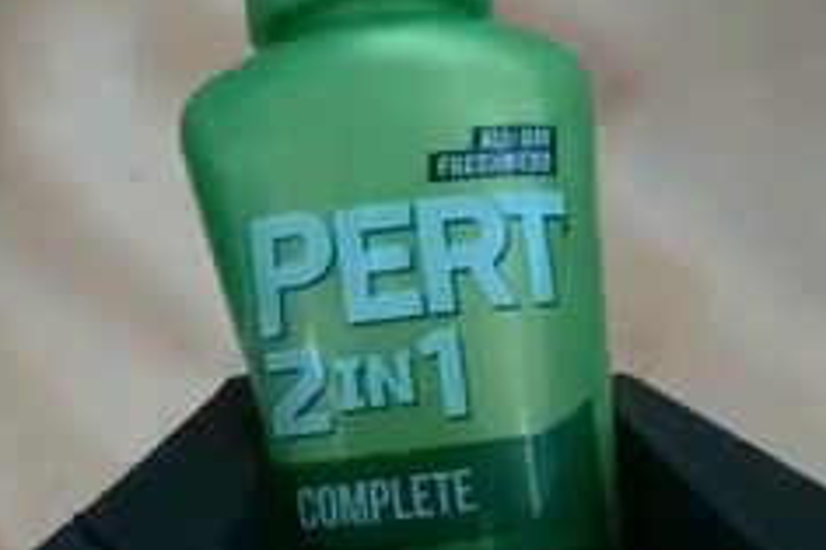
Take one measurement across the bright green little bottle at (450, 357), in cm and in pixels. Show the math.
Actual size ≈ 2.9 cm
Endpoints: (251, 374), (606, 345)
Apparent size = √((606 − 251)² + (374 − 345)²) = 356 px
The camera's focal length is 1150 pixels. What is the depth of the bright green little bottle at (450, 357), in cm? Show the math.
Depth = focal length × actual size ÷ apparent size = 1150 × 2.9 ÷ 356 = 9.4 cm
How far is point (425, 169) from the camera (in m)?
0.089
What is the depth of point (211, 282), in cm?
33.6
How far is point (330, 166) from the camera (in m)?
0.090
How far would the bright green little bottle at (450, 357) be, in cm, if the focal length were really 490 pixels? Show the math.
Depth = focal length × actual size ÷ apparent size = 490 × 2.9 ÷ 356 = 4.0 cm
